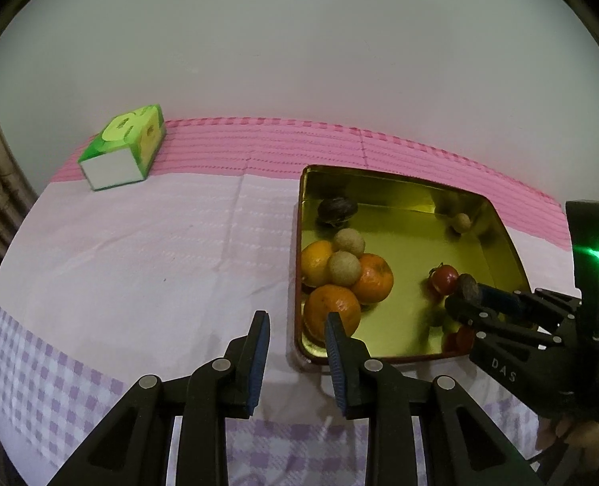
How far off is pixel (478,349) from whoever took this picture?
10.4 cm.
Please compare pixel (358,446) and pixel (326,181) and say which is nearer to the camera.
Pixel (358,446).
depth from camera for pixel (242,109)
36.3 cm.
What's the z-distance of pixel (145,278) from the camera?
19.5 cm.
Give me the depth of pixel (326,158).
32.0 cm.
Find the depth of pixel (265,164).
30.1 cm.
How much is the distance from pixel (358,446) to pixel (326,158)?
32.6 cm.
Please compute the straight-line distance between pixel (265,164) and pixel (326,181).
10.2 cm.
